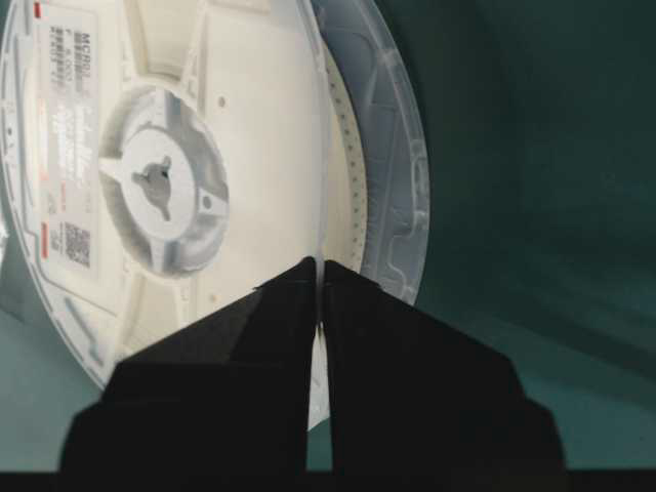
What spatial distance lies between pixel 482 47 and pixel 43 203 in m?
0.168

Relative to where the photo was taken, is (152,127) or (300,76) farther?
(152,127)

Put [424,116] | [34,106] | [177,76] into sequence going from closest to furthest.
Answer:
[424,116], [177,76], [34,106]

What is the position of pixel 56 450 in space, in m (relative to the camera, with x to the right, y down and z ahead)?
(-0.124, 0.090, 0.308)

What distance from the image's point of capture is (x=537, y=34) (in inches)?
5.44

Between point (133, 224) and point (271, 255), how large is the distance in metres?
0.058

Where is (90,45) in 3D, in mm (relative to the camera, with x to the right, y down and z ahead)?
(-72, -65, 205)

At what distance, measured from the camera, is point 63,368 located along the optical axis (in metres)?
0.287

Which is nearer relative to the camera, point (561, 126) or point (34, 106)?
point (561, 126)

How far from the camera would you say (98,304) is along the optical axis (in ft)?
0.770

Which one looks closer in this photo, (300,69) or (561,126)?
(561,126)

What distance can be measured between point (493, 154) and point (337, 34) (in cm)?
5.3

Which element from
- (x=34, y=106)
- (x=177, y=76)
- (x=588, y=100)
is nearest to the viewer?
(x=588, y=100)

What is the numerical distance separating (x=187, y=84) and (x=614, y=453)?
0.479 ft

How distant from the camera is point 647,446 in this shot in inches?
5.74

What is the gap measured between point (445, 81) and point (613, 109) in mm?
37

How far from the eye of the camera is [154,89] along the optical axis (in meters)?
0.196

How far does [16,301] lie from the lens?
29.7 centimetres

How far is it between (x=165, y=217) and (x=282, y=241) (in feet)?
0.136

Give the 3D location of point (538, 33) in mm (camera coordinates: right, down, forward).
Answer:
(44, -46, 138)

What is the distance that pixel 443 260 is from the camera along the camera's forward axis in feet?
0.540

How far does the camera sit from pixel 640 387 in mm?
143

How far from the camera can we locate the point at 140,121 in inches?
7.97
